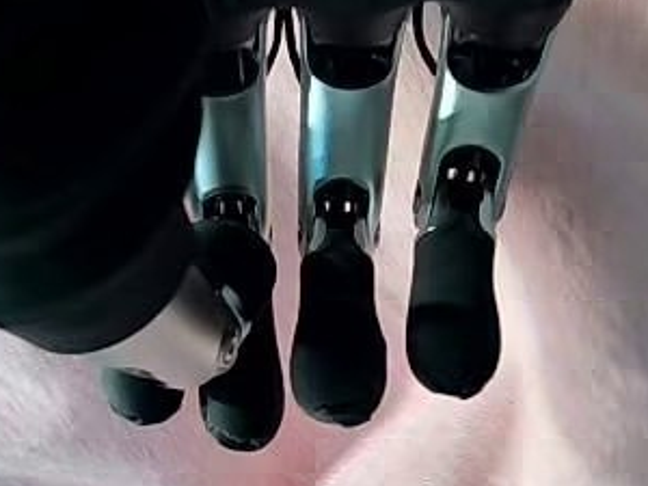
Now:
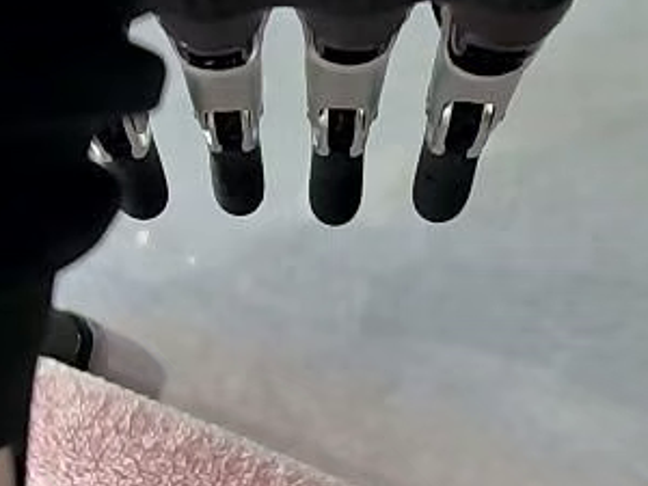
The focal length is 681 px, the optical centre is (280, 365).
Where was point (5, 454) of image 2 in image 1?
on the gripper
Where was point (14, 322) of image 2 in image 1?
on the gripper
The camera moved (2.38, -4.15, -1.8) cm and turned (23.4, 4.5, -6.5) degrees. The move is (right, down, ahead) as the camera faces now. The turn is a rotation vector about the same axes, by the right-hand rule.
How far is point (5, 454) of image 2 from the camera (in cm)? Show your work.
In image 1: it moves with the camera, so can't triangulate
Depth by eye ≈ 7.3 cm
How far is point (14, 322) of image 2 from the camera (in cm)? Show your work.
In image 1: it moves with the camera, so can't triangulate
Depth by eye ≈ 6.6 cm
